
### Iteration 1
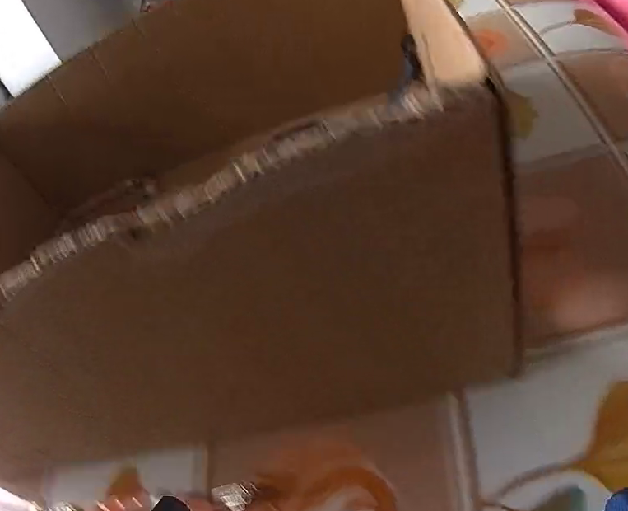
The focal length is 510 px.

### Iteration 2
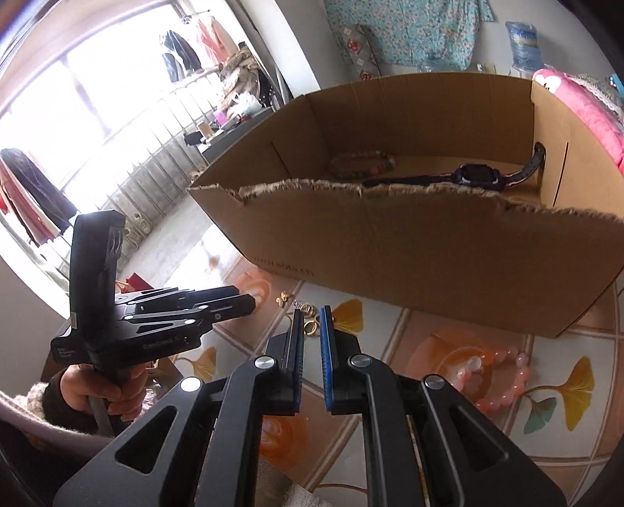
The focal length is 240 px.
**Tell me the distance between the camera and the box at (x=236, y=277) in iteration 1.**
Roughly 11.7 cm.

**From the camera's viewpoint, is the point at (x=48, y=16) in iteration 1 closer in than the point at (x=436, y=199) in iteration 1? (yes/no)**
No

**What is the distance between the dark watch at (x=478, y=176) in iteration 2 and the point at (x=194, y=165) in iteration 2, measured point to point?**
~260.9 cm

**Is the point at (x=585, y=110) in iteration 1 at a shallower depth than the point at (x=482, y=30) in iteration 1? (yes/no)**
Yes

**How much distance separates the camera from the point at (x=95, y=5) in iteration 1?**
Looks like 175.3 cm.

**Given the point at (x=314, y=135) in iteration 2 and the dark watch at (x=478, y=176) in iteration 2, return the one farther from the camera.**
The point at (x=314, y=135) in iteration 2 is the farther one.

